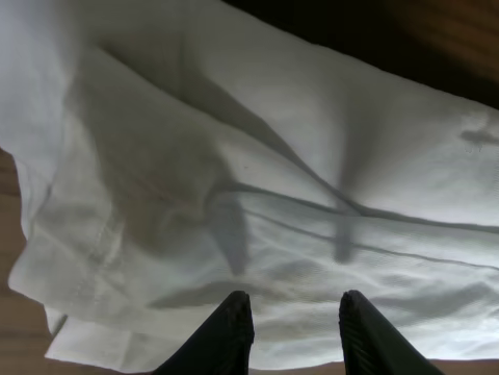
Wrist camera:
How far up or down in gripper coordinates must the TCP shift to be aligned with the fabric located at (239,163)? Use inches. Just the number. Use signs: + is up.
1.6
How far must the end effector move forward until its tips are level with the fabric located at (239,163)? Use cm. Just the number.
1.0
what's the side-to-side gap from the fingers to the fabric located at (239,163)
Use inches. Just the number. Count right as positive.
-0.5
